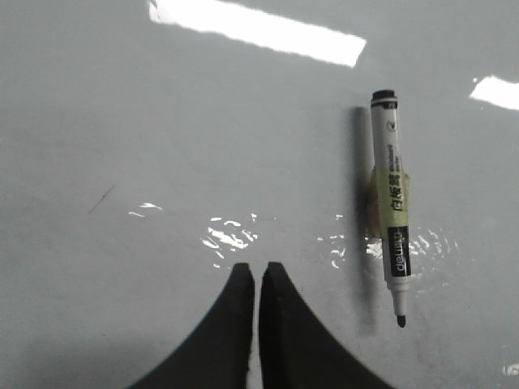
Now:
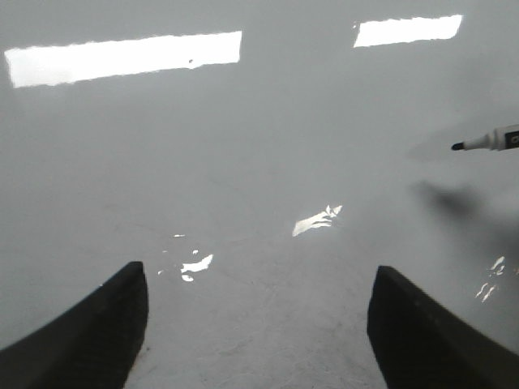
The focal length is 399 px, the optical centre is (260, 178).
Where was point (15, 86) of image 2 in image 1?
out of view
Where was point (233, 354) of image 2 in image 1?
[331, 245]
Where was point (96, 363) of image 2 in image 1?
on the gripper
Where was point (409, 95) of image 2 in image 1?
out of view
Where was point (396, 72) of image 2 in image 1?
out of view
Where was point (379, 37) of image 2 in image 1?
out of view
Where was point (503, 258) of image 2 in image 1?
out of view
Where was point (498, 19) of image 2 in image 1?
out of view
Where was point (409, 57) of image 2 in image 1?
out of view
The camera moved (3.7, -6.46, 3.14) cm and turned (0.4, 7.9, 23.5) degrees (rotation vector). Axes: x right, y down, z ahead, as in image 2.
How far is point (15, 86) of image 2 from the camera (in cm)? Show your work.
Same point in image 1: out of view, so can't triangulate
Depth ≈ 19.3 cm
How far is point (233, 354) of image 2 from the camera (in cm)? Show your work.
Same point in image 1: (331, 245)
Lens distortion: small
Corrected for the turn = (331, 245) rotated by (-0.4, -7.9, -23.5) degrees = (298, 224)
Shift in y = 224 - 354 = -130 px
Pixels from centre = 224 - 178 = 46 px
Depth = (focal length * move down - pixels from centre * move ahead) / shift = (399 * (-6.46) - 46 * 3.14) / (-130) = (-2577.54 - 144.44) / (-130) = -2721.98 / (-130) = 20.9 cm
